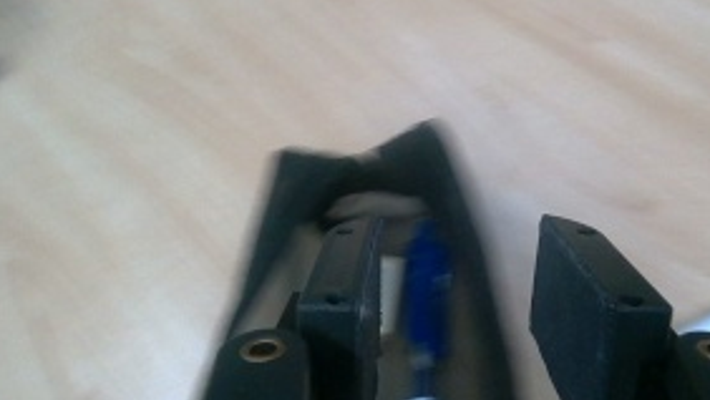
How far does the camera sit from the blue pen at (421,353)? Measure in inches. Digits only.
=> 8.2
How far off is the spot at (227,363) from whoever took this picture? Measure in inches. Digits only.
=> 2.7
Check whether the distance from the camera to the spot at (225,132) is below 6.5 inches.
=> no
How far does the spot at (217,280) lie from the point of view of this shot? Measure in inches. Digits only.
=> 9.8
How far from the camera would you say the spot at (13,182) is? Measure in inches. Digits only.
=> 12.1
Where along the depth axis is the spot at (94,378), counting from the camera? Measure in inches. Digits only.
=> 9.5
